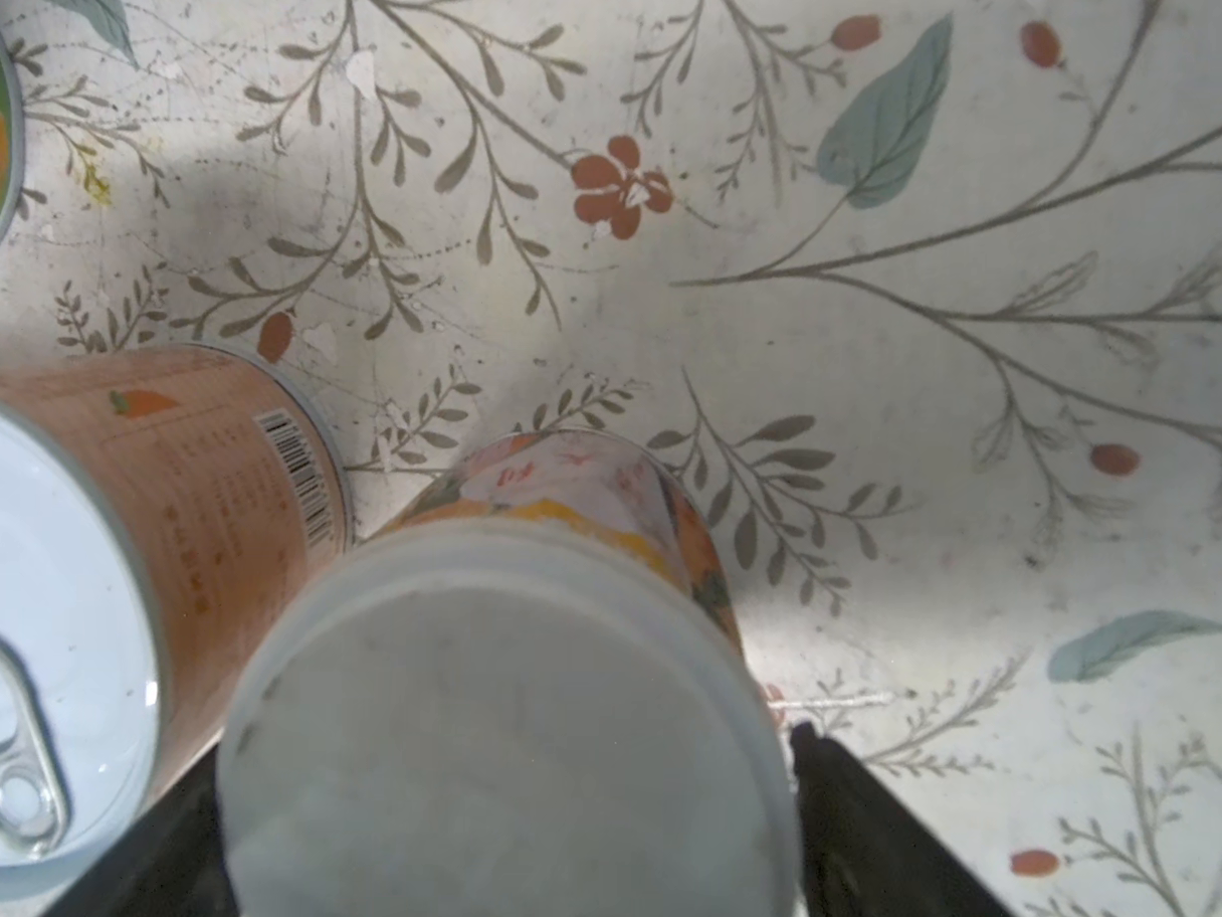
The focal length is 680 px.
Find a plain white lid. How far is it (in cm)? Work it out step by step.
Pixel: (510, 805)
Edges: (220, 765), (783, 765)
Size in the image = 783 − 220 = 563 px
Real size ≈ 6.1 cm
Depth = focal length × real size ÷ size in the image = 680 × 6.1 ÷ 563 = 7.4 cm
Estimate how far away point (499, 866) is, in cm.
7.2
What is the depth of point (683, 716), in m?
0.067
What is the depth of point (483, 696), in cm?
7.0
